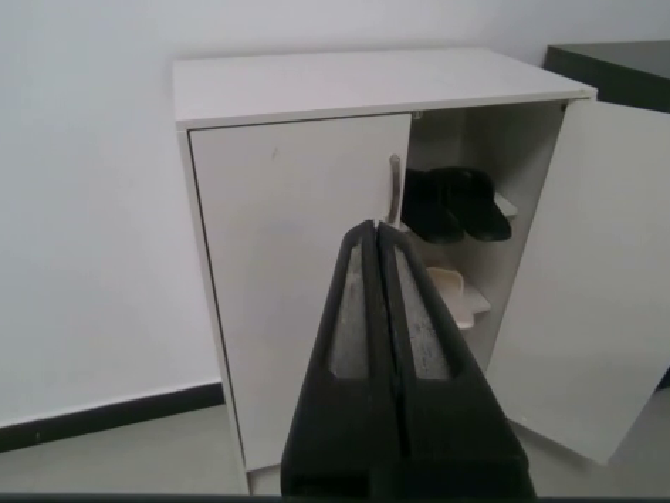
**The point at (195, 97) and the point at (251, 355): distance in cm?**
27.6 cm.

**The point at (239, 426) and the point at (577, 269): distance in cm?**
45.7 cm.

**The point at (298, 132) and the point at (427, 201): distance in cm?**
24.7 cm.

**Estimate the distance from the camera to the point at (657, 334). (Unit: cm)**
53.6 cm.

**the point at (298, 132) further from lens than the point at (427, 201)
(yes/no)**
No.

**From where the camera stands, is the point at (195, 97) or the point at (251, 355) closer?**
The point at (195, 97).

